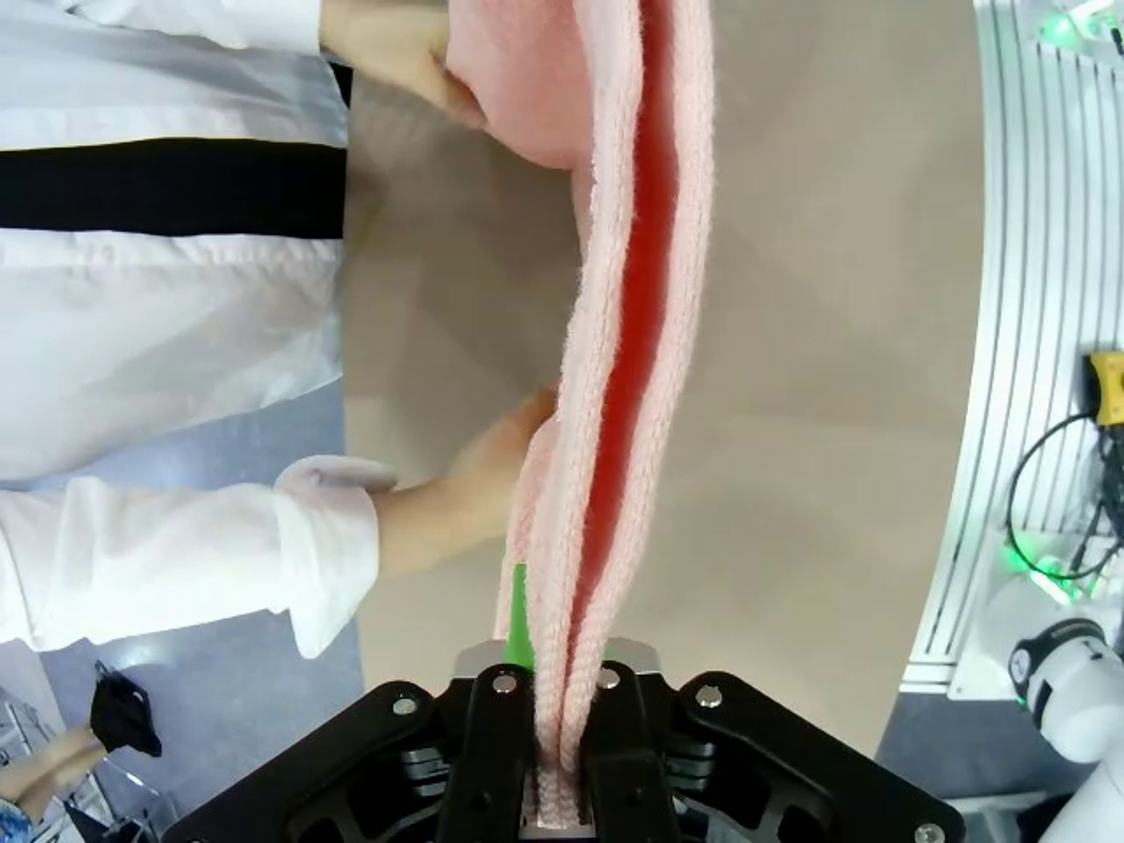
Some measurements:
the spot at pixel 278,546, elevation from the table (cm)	24
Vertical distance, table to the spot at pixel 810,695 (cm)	0
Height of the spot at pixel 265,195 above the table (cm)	11
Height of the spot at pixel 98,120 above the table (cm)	28
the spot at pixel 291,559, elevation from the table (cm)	24
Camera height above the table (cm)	55
